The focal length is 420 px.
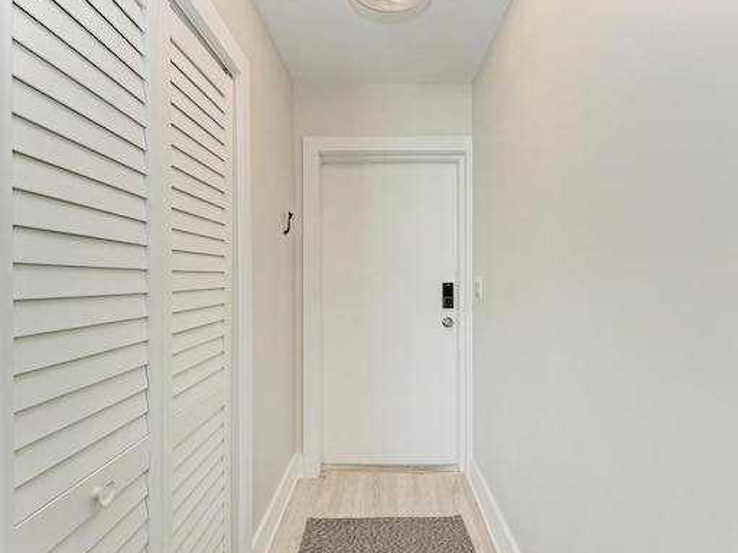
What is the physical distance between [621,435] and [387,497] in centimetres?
157

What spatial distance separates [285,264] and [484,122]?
4.00 ft

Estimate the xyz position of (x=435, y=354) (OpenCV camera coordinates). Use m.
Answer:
(0.39, 0.45, 2.42)

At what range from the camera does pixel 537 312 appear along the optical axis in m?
1.38

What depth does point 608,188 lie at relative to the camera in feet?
3.04

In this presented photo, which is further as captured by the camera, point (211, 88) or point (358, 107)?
point (358, 107)

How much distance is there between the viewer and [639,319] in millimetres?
822

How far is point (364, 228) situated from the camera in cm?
243

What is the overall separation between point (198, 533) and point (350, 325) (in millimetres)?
1369

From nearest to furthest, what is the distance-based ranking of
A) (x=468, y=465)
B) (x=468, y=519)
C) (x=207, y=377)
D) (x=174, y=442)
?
(x=174, y=442)
(x=207, y=377)
(x=468, y=519)
(x=468, y=465)

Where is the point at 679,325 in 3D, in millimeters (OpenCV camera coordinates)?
(536, 85, 705)

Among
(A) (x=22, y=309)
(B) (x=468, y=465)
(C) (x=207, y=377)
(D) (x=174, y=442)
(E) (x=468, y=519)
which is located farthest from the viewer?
(B) (x=468, y=465)

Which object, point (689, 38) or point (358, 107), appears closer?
point (689, 38)

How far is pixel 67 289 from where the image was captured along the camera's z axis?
720 mm

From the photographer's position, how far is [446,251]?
242cm

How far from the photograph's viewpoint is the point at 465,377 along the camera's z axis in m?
2.33

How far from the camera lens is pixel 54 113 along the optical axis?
693 millimetres

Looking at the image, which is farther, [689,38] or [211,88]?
[211,88]

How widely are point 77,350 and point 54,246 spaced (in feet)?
0.60

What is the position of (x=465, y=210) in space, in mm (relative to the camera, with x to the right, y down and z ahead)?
(541, -370, 2307)

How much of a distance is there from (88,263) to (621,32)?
1.15 metres

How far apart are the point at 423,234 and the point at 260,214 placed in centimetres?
104

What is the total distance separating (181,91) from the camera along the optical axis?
1.11 metres
